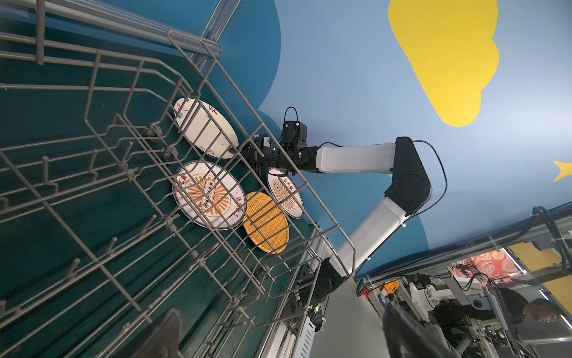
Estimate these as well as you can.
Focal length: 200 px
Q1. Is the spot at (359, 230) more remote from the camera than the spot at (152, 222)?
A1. Yep

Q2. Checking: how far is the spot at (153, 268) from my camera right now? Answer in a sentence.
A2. The estimated depth of the spot at (153, 268) from the camera is 32.8 centimeters.

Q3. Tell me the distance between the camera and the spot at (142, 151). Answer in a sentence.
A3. The camera sees the spot at (142, 151) at a depth of 38.1 centimeters.

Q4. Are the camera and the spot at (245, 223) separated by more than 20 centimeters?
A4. Yep

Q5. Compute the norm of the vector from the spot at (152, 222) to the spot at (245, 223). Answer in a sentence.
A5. Measured in 3D, the distance from the spot at (152, 222) to the spot at (245, 223) is 20.7 centimeters.

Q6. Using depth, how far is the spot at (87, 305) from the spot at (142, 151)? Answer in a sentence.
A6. The estimated distance from the spot at (142, 151) to the spot at (87, 305) is 24.5 centimeters.

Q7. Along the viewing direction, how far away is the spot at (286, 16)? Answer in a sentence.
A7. From the look of it, the spot at (286, 16) is 58.8 centimeters from the camera.

